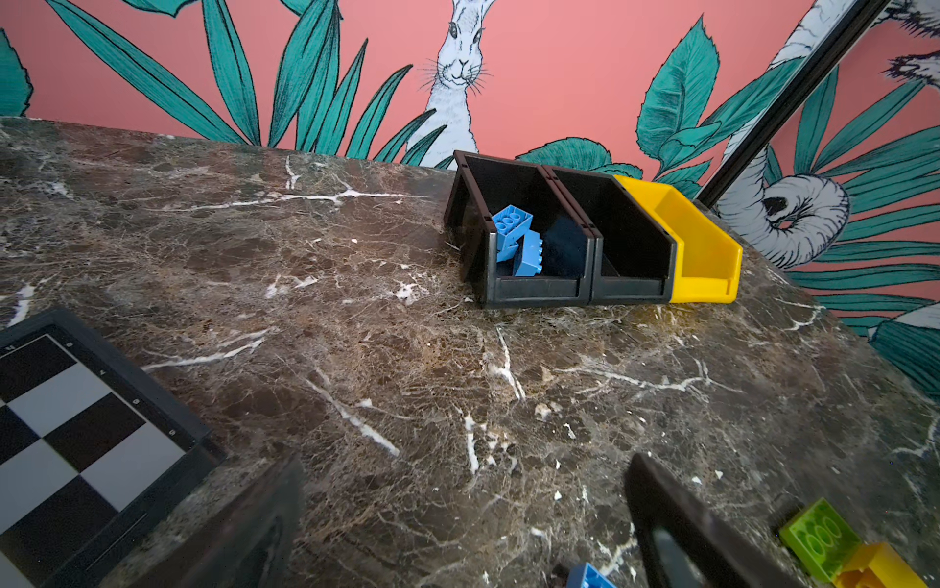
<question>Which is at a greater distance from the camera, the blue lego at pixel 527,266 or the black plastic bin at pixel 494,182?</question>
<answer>black plastic bin</answer>
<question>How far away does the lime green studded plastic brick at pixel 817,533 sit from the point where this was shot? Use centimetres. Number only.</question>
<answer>26</answer>
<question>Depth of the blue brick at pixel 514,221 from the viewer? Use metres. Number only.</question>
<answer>0.38</answer>
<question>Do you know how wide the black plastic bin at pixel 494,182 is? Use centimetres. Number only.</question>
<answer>18</answer>
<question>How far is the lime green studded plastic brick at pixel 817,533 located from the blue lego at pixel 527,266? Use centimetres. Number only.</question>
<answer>31</answer>
